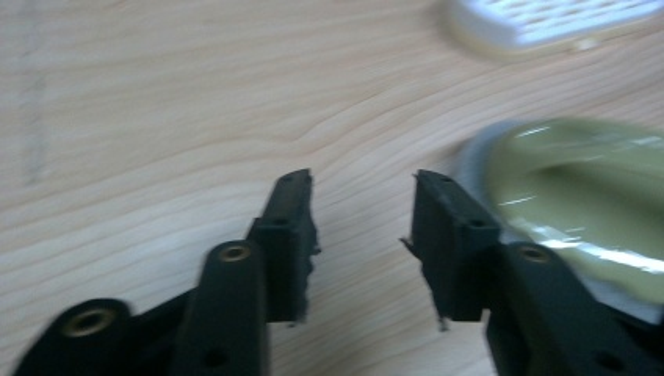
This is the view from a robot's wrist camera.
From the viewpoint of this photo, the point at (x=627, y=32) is 9.2 in away.
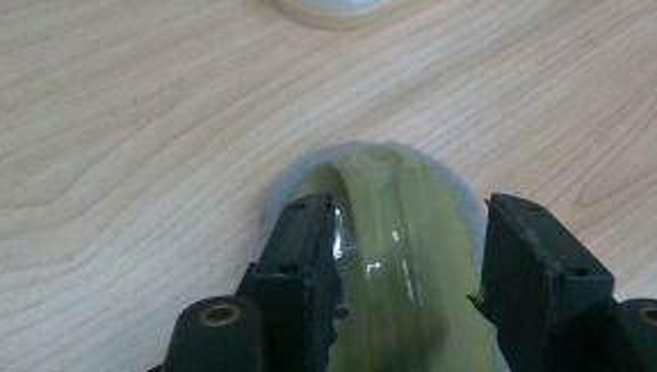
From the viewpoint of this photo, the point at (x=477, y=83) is 8.8 in away.
